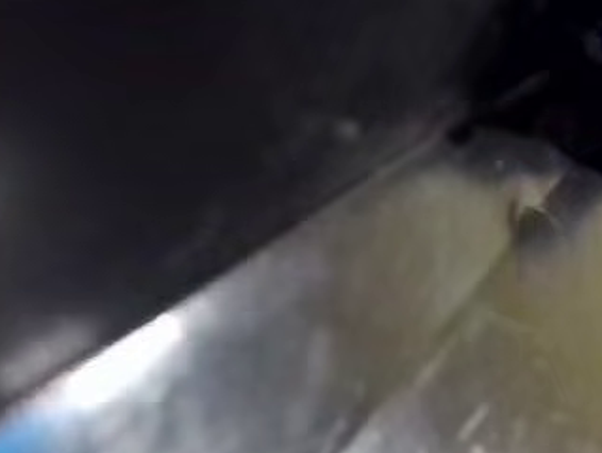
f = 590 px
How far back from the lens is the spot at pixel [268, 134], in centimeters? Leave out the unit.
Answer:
10.0
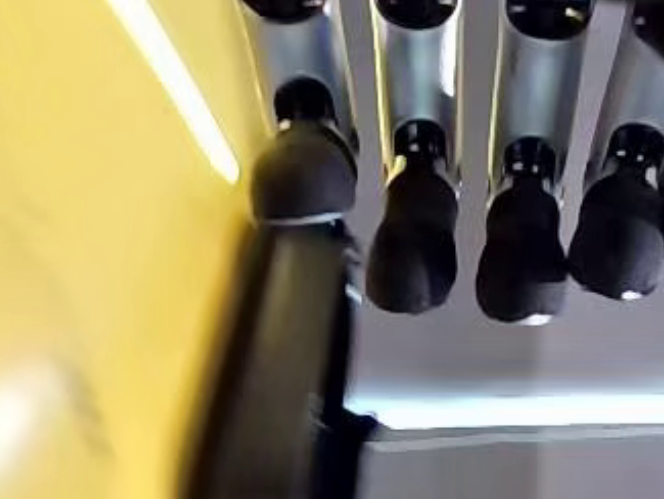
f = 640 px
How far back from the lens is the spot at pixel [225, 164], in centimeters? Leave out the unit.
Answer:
40.2
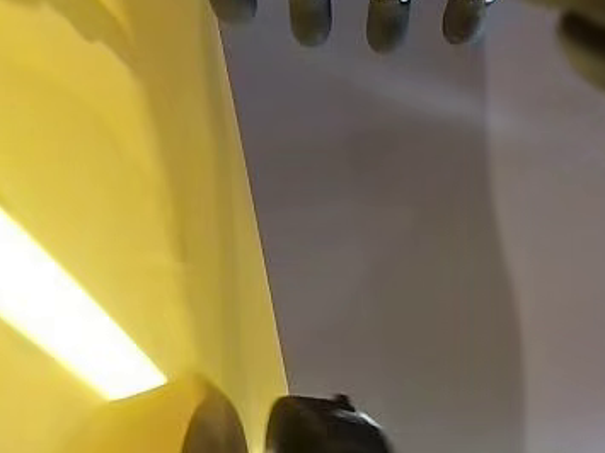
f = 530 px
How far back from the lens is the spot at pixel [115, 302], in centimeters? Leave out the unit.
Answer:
15.8
